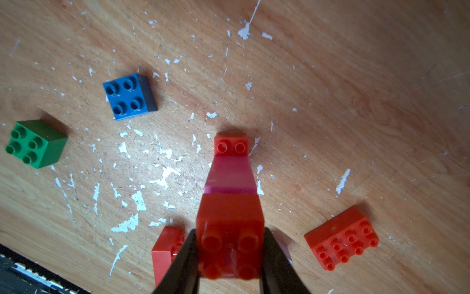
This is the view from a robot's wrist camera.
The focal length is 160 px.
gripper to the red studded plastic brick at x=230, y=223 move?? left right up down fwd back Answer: The hand-frame displacement from the fingertips to the red studded plastic brick at x=230, y=223 is 0.0 inches to the left, 1.2 inches up and 0.6 inches back.
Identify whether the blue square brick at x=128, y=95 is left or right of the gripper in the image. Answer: To center on the blue square brick at x=128, y=95, the arm must translate left.
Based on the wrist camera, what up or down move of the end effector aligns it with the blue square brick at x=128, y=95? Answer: The up/down offset of the blue square brick at x=128, y=95 from the tool axis, in the end effector's frame, is 2.3 inches up.
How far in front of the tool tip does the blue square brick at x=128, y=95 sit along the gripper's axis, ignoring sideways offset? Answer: The gripper's remaining advance to be level with the blue square brick at x=128, y=95 is 3.3 inches.
